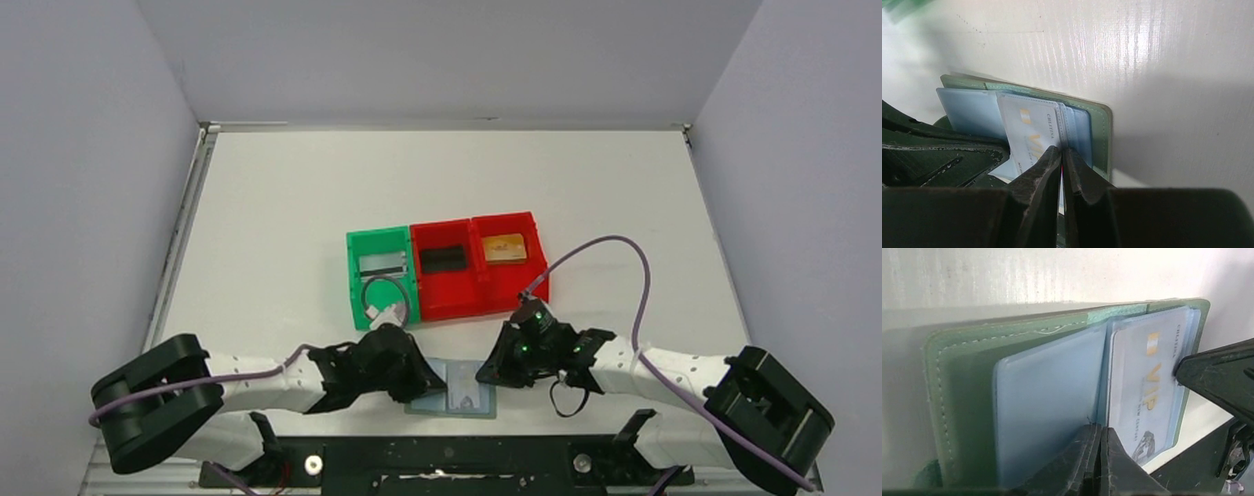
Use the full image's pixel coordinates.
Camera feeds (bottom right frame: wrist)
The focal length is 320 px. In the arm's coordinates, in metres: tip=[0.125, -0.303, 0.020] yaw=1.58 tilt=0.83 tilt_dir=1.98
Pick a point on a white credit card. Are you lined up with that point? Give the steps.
White credit card: at (1148, 375)
Where the gripper would land if lowered straight down: (1085, 419)
Gap right in the picture ≈ 0.035 m
Gap up in the picture ≈ 0.014 m
Picture right, in the arm's axes = (cos(yaw), sin(yaw)) = (cos(1.58), sin(1.58)) = (-0.009, 1.000)
Picture up, in the arm's axes = (-sin(yaw), cos(yaw)) = (-1.000, -0.009)
Move = gap right × picture right + gap up × picture up = 0.035 × (-0.009, 1.000) + 0.014 × (-1.000, -0.009) = (-0.014, 0.035) m
Goal = tip + move = (0.125, -0.303) + (-0.014, 0.035) = (0.111, -0.268) m
Length of the move = √((-0.014)² + 0.035²) = 0.038 m
Lined up (within 0.02 m)? 0.038 ≥ 0.02, so no
